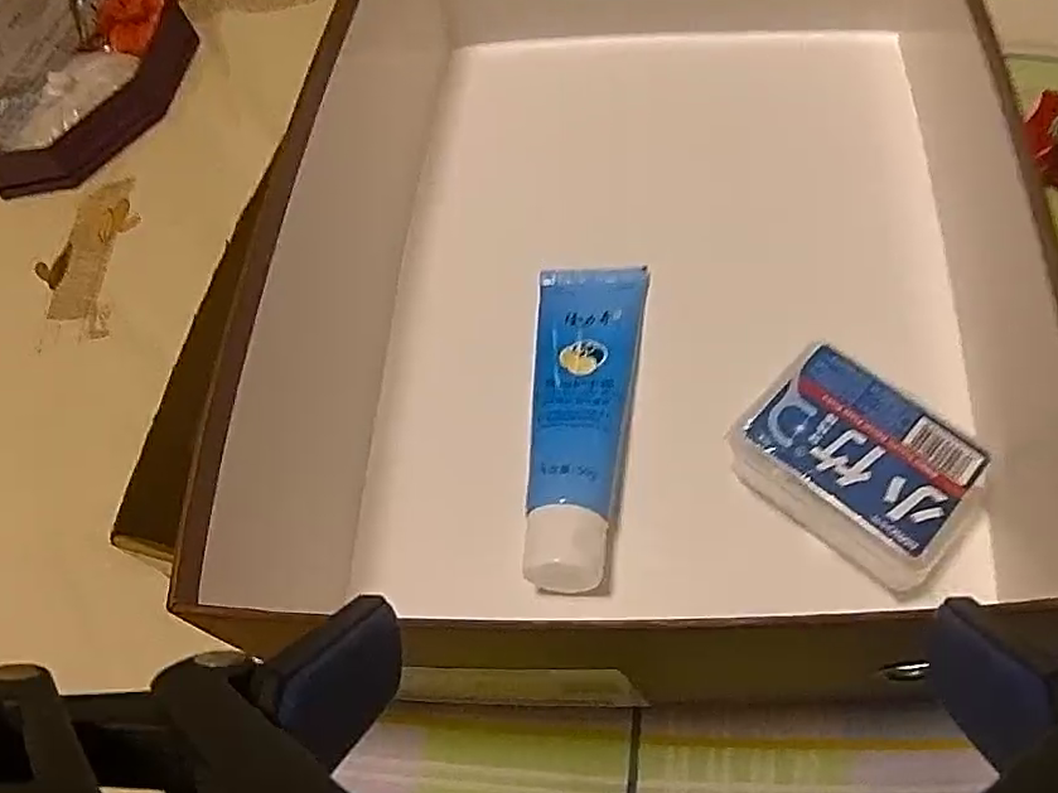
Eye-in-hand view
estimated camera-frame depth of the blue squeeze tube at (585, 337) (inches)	14.9
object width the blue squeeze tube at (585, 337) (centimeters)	3.5
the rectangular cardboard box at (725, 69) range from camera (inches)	18.1
